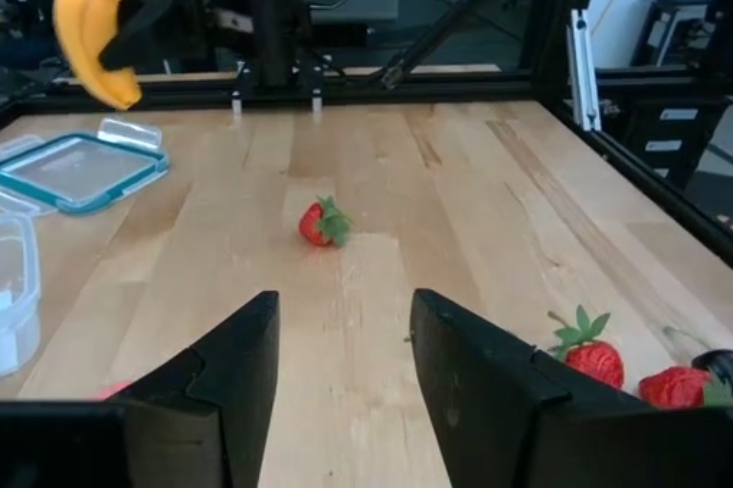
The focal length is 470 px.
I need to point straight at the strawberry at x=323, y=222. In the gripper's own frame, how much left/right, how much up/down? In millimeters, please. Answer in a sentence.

To line the gripper up with the strawberry at x=323, y=222 in its own frame, it should move 4 millimeters right and 58 millimeters down.

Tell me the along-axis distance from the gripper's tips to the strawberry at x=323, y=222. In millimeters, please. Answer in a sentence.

In the gripper's forward direction, the gap from the tips to the strawberry at x=323, y=222 measures 242 millimeters.

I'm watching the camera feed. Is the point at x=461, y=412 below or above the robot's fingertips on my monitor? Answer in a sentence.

In the image, the point at x=461, y=412 is below the robot's fingertips.

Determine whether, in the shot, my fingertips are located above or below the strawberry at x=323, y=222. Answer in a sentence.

The fingertips appear below the strawberry at x=323, y=222 in the shot.

